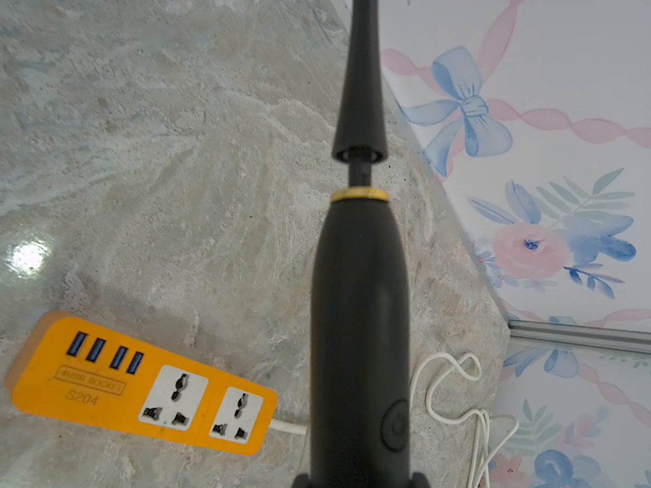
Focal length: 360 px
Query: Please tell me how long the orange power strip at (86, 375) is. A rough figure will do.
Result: 16 centimetres
